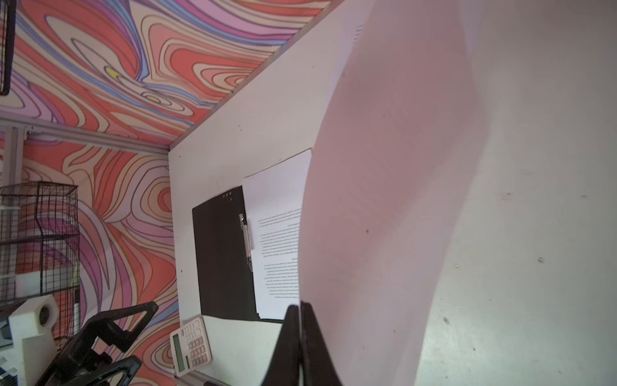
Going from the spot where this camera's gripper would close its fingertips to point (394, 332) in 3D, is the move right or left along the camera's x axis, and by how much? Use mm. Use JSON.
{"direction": "right", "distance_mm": 144}

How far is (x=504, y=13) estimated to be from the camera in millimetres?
265

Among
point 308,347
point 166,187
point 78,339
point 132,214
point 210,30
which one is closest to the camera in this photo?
point 308,347

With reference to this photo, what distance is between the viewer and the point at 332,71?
41.0cm

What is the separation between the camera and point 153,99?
62.2cm

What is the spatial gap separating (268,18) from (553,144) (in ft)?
1.638

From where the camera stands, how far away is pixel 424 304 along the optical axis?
0.301m

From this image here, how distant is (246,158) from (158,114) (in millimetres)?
372

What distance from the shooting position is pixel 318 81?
428mm

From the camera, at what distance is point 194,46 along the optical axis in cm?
49.1

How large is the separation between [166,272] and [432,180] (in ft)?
2.896

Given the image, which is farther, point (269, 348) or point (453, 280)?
point (269, 348)

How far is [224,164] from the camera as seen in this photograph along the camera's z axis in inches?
23.99

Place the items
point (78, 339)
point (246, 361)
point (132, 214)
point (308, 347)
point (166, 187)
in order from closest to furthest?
point (308, 347)
point (78, 339)
point (246, 361)
point (132, 214)
point (166, 187)

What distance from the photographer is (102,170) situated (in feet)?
2.375

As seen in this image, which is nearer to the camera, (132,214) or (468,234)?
(468,234)

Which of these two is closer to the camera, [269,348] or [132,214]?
[269,348]

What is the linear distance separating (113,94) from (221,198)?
1.273ft

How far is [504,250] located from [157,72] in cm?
74.4

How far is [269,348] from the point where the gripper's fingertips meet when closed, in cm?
47.6

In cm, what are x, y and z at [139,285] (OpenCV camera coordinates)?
(-53.2, 29.3, 73.1)

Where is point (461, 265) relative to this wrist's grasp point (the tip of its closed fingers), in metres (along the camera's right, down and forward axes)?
(0.215, 0.038, 0.186)

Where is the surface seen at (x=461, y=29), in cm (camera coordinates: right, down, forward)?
(22.2, -20.6, 29.0)

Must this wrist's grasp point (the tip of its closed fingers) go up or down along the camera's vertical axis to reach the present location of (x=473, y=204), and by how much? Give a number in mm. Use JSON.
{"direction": "up", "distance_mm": 36}

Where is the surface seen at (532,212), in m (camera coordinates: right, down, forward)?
(0.266, 0.021, 0.244)

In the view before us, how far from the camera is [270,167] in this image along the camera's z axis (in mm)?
500

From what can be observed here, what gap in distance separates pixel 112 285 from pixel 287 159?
2.255 feet
